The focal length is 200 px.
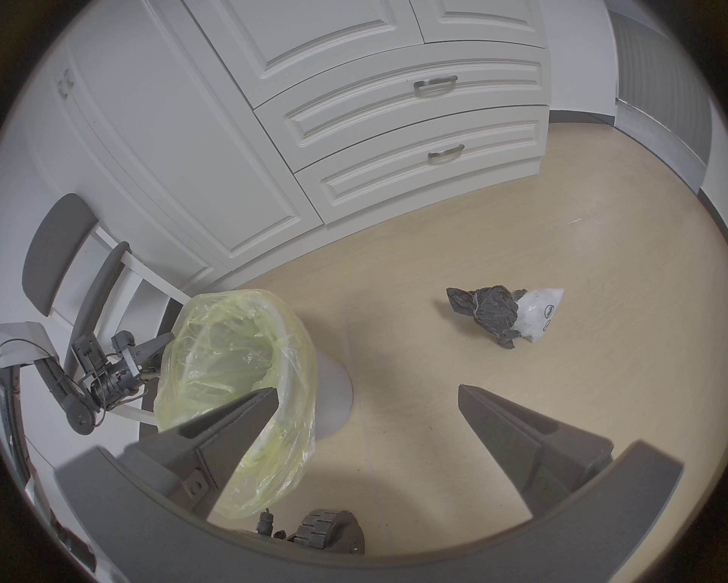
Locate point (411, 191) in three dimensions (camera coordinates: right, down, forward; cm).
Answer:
(14.3, -29.8, 54.2)

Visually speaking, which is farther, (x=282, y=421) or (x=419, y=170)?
(x=419, y=170)

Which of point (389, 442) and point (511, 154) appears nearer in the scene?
point (389, 442)

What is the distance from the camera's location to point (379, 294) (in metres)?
0.479

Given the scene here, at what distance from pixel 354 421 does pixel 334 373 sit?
117mm

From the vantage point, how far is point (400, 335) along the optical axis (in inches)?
15.96

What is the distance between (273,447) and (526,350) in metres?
0.421

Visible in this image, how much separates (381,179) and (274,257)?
44.2cm

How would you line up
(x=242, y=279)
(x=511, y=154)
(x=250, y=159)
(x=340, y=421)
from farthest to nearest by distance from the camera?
(x=242, y=279)
(x=511, y=154)
(x=250, y=159)
(x=340, y=421)

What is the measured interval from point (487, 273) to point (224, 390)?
1.890ft

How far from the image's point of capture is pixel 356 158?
434mm

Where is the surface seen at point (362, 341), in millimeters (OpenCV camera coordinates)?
(-3, 111, 428)

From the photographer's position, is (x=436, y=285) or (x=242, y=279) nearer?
(x=436, y=285)

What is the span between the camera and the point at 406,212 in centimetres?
60.2

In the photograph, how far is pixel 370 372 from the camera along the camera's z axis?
0.386 metres

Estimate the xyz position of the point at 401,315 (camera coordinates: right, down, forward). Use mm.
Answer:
(83, 54, 429)

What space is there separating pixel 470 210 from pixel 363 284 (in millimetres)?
389

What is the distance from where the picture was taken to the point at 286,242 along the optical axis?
2.026 feet

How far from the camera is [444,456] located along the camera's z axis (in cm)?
25.8

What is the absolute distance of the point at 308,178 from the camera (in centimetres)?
45.5

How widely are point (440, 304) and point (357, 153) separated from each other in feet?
1.339

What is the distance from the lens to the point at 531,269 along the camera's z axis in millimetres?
367

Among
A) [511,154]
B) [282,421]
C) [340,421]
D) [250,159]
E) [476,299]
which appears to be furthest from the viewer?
[511,154]
